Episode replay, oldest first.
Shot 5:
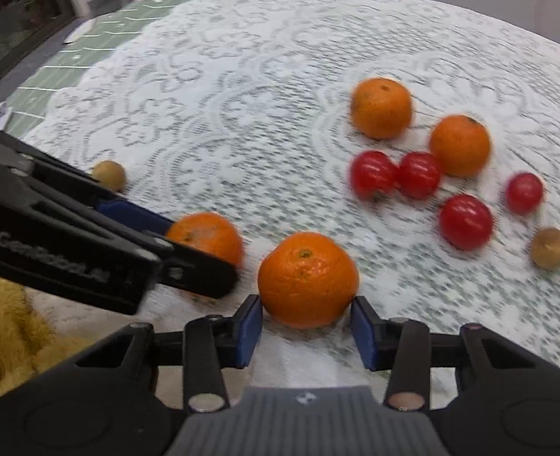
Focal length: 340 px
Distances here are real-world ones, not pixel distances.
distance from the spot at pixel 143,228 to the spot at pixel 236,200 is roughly 6.7cm
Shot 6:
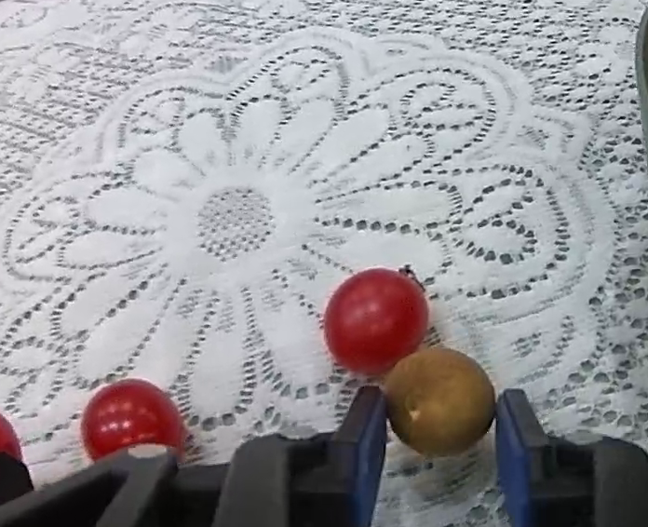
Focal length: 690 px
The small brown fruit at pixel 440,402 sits 14.1cm from the camera.
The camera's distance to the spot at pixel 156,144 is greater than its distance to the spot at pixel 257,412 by 9.9cm.
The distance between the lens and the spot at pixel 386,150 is 26.5cm.
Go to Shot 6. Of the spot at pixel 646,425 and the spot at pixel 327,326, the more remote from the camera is the spot at pixel 327,326.
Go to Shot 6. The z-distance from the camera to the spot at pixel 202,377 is 21.5cm.
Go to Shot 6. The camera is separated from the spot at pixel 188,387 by 21.4cm.
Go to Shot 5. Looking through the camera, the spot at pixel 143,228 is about 17.6cm away.
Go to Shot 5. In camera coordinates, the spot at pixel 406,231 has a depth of 19.3cm.
